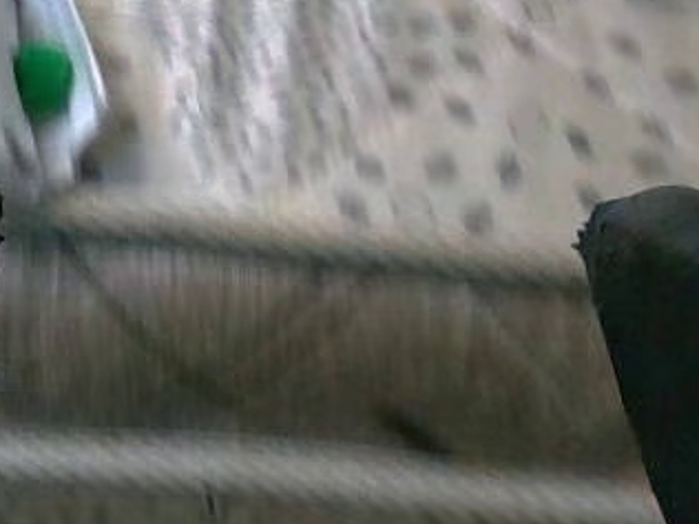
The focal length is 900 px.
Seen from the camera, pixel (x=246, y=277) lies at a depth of 21.7 centimetres.
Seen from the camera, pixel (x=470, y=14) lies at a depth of 26.0 centimetres.
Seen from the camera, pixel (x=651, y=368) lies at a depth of 9.6 centimetres.
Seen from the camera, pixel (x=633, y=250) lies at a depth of 9.8 centimetres.
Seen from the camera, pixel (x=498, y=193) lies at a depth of 23.1 centimetres.
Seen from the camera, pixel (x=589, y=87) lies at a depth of 25.1 centimetres.
